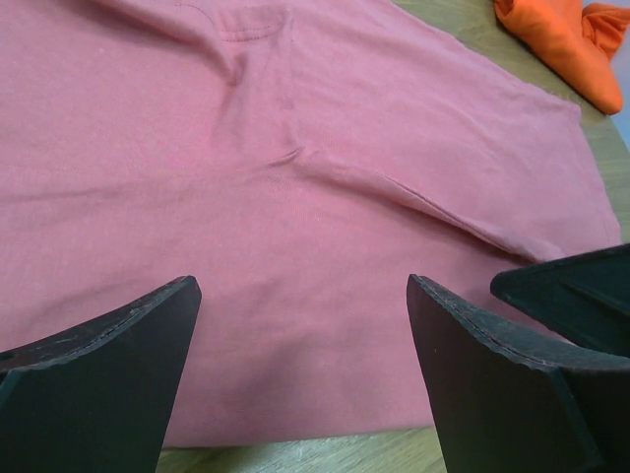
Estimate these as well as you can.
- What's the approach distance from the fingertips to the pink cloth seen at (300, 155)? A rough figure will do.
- 4 inches
